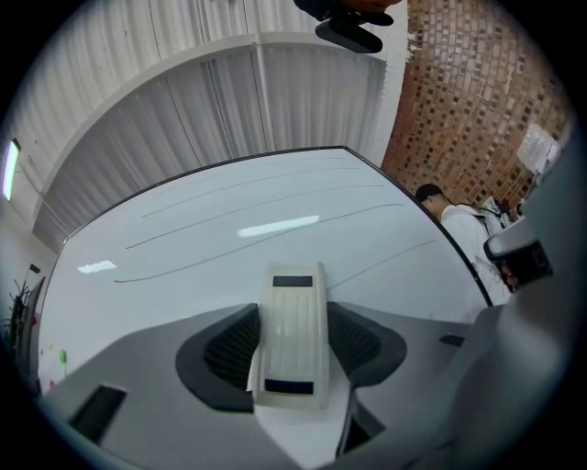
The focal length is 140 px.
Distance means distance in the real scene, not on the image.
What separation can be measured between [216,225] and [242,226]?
3.7cm

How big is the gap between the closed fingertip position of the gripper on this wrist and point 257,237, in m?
0.085

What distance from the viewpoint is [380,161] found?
1.662 m

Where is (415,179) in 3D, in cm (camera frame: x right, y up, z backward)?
(142.8, 62.4, -124.5)

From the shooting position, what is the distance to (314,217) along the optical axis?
6.94 inches

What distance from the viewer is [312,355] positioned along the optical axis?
77 millimetres

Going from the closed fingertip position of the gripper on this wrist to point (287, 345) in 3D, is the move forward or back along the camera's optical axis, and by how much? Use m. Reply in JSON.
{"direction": "back", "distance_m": 0.028}

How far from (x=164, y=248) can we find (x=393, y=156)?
2.185 m

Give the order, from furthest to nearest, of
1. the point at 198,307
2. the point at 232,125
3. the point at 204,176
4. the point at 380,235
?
the point at 232,125, the point at 204,176, the point at 380,235, the point at 198,307

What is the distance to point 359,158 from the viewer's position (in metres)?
0.361

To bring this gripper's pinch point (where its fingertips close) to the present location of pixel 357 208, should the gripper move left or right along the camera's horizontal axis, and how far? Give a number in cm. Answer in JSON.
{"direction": "right", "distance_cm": 8.3}

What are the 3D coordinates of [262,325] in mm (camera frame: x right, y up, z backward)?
(-22, -68, -89)

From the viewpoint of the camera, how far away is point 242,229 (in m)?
0.165

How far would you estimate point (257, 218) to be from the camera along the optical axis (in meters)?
0.176

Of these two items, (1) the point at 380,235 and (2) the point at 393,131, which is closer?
(1) the point at 380,235

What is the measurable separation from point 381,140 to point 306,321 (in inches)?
88.79

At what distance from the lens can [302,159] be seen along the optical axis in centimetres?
30.5

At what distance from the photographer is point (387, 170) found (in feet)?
5.264

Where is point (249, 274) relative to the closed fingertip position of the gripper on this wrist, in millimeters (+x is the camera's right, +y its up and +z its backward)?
(-54, 11, -27)

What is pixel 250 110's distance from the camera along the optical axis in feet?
3.653

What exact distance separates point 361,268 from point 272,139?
159.9cm

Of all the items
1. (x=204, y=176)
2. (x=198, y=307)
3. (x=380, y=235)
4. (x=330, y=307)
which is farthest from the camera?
(x=204, y=176)

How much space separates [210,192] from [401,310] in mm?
324

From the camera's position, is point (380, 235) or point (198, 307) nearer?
point (198, 307)

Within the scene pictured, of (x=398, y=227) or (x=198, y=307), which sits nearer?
(x=198, y=307)

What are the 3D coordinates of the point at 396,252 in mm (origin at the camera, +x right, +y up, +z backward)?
(126, -24, -145)

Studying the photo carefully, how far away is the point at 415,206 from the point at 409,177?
169.8 cm
